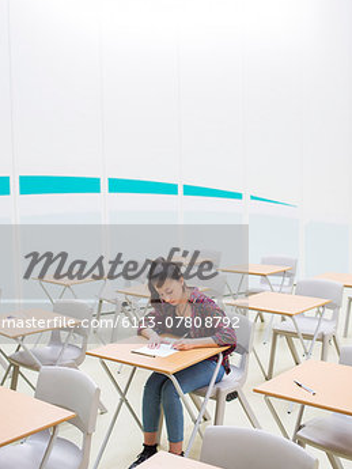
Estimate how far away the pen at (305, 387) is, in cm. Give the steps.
Edge pixels: (293, 380), (315, 394)
True span across the view ~ 12.0 cm
Span in pixels = sqrt((315 - 293)**2 + (394 - 380)**2) = 26 px
Focal length ~ 540 px
Distance from the camera = focal length * true span / span in pixels = 540 * 12.0 / 26 = 249.2 cm
